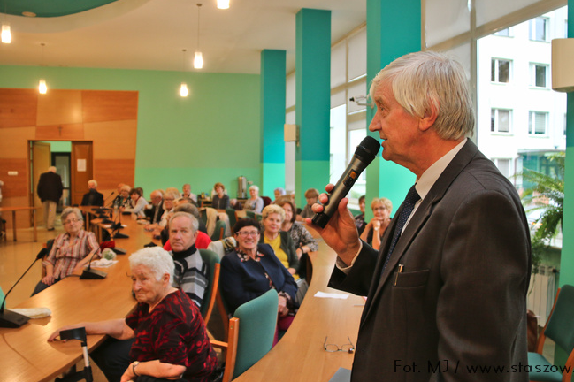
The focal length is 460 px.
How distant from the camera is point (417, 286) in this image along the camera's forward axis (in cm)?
91

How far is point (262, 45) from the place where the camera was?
416 inches

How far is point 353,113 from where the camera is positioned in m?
9.20

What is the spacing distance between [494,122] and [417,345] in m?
4.94

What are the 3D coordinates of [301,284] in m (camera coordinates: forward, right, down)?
(4.15, 0.13, 0.85)

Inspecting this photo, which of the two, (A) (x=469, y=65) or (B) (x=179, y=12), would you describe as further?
(B) (x=179, y=12)

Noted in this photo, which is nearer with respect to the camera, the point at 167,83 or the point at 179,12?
the point at 179,12

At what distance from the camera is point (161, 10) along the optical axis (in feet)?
26.5

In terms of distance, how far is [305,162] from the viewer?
8220 millimetres

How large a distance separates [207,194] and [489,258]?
43.7 feet

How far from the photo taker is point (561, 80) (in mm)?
2870

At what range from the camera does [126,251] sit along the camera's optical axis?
5.02 m

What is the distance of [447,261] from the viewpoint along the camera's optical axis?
2.81 ft

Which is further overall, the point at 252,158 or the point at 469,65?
the point at 252,158

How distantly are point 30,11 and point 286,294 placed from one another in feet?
27.9

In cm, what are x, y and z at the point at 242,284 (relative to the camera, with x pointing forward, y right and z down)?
(349, -34, 71)

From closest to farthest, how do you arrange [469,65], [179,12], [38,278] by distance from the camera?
[469,65] → [38,278] → [179,12]

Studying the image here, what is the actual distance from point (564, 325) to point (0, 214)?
1100 cm

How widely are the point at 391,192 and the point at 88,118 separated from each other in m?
10.5

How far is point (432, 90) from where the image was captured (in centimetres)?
99

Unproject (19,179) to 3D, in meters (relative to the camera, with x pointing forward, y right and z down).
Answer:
(12.85, -7.46, -0.33)

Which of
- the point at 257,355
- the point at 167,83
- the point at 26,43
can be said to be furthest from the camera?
the point at 167,83

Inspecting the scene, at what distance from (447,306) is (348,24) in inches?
340
